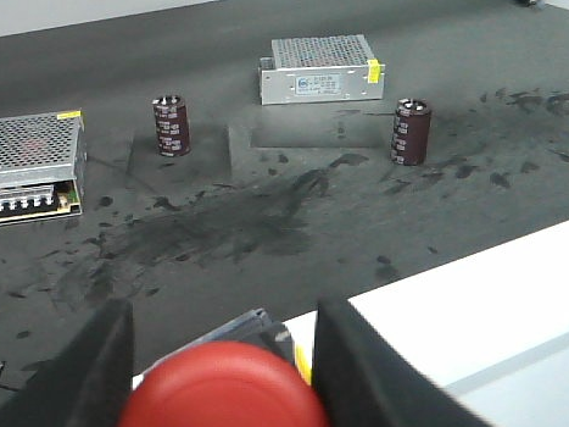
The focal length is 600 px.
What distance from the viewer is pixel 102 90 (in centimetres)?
69.1

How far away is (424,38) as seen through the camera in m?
0.82

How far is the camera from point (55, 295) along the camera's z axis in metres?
0.40

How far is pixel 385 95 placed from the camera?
0.66 metres

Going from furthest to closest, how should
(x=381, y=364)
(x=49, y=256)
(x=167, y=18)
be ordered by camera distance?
(x=167, y=18) → (x=49, y=256) → (x=381, y=364)

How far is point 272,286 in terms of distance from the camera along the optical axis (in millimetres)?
407

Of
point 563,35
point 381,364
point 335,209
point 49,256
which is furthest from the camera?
point 563,35

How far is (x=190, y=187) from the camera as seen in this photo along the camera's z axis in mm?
510

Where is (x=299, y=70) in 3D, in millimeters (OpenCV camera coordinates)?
(16, -150, 628)

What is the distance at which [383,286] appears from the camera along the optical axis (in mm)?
409

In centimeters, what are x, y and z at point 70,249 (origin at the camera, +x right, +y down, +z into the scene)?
(-15.9, 2.7, 43.9)

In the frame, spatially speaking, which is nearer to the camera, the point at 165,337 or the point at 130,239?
the point at 165,337

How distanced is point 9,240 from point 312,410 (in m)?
0.41

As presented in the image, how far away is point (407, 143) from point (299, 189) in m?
0.10

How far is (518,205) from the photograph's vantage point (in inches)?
19.12

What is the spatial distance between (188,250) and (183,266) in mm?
18

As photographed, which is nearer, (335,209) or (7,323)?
(7,323)

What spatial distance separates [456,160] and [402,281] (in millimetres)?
204

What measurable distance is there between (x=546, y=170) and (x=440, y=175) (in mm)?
87

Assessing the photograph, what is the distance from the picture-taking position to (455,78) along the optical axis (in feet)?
2.29

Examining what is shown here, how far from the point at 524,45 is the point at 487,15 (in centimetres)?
13.2

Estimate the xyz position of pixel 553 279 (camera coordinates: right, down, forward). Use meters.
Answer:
(0.160, 0.039, 0.382)

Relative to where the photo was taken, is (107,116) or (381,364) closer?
(381,364)
